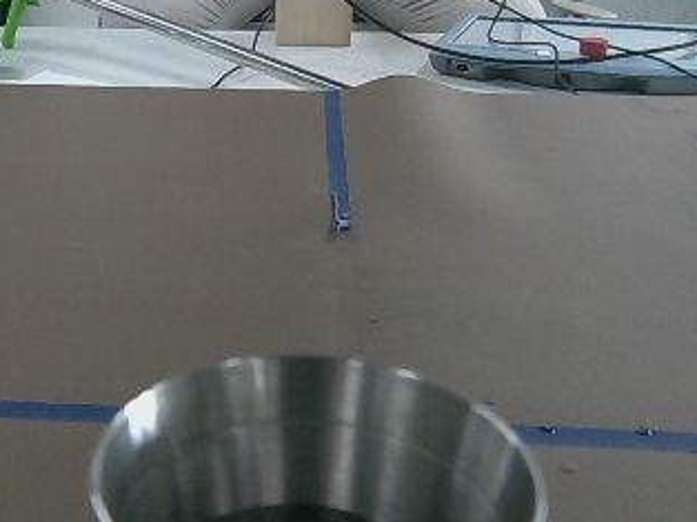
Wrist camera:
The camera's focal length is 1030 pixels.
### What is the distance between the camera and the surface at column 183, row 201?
Approximately 0.501m.

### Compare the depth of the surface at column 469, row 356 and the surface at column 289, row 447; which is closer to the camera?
That would be the surface at column 289, row 447.

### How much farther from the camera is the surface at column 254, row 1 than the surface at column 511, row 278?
I'd say 1.142m.

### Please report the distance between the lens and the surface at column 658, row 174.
The surface at column 658, row 174 sits about 0.565m away.

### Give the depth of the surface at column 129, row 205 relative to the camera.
Maybe 0.492m.

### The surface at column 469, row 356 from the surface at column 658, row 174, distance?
0.236m

